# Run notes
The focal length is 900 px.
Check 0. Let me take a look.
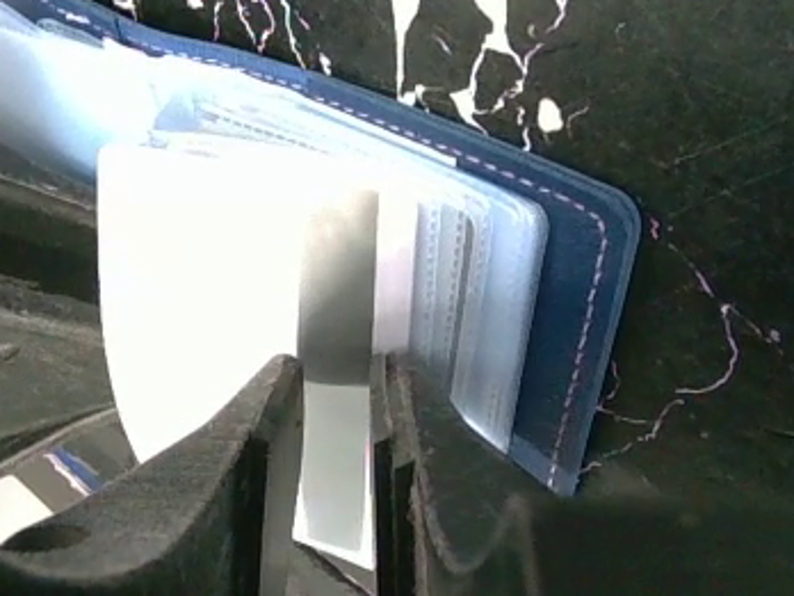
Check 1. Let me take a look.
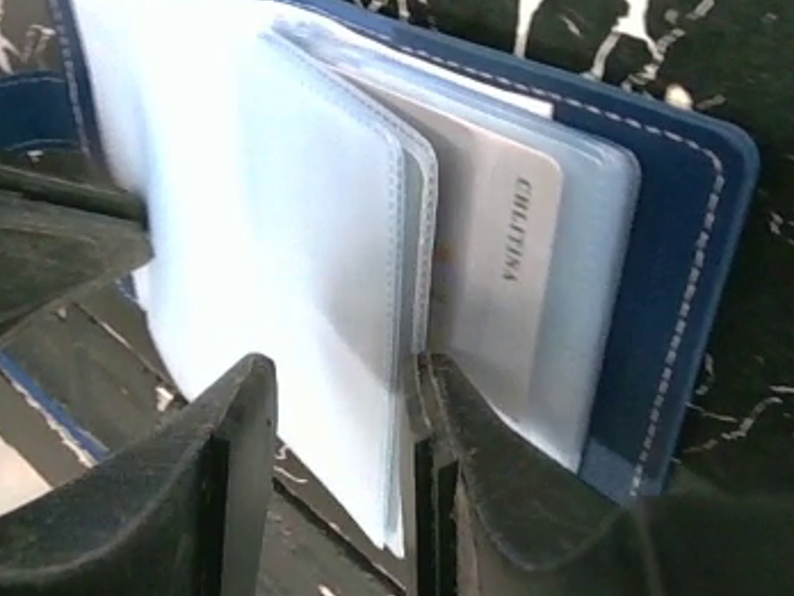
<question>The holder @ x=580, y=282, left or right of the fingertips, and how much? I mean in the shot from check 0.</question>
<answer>The horizontal offset in the image from the tool tip to the holder @ x=580, y=282 is 3.6 cm right.</answer>
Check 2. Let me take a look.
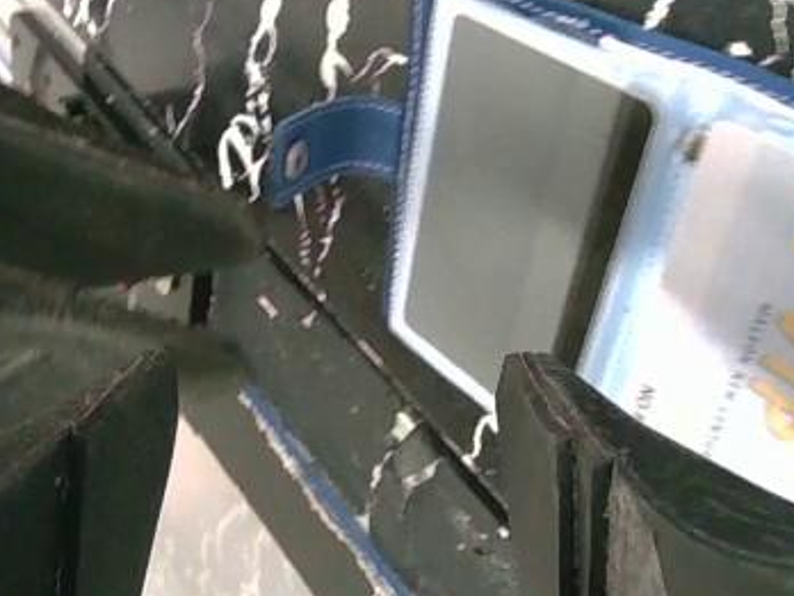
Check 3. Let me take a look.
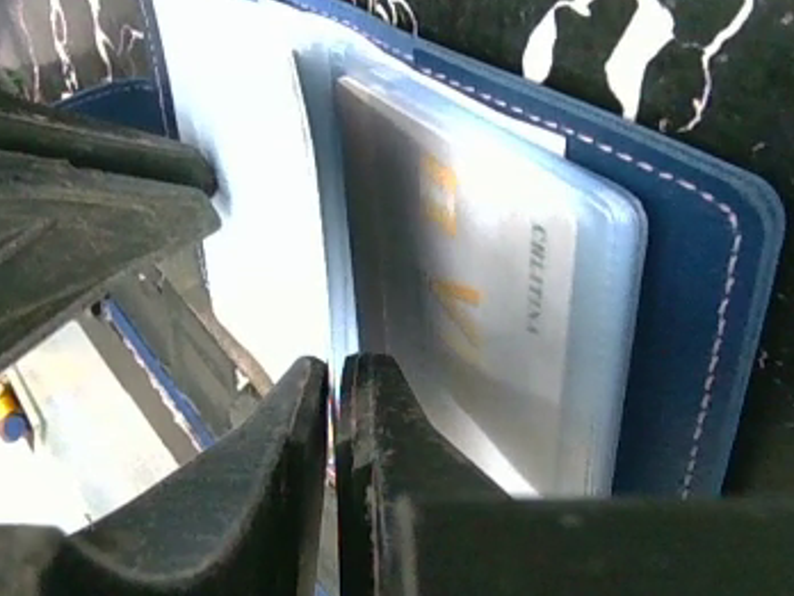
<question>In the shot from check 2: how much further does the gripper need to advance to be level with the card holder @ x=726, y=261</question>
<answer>Along the gripper's pointing direction, the card holder @ x=726, y=261 lies ahead of the fingertips by 1.9 cm.</answer>
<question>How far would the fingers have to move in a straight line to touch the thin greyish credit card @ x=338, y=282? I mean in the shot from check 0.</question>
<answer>Straight-line range from the fingertips to the thin greyish credit card @ x=338, y=282: 1.5 cm.</answer>
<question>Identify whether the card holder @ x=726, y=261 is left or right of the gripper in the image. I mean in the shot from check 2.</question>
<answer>Aligning the TCP with the card holder @ x=726, y=261 requires a shift to the right.</answer>
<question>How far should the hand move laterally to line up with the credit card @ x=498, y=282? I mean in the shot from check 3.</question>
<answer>The sideways correction needed to align the end effector with the credit card @ x=498, y=282 is 2.4 cm right.</answer>
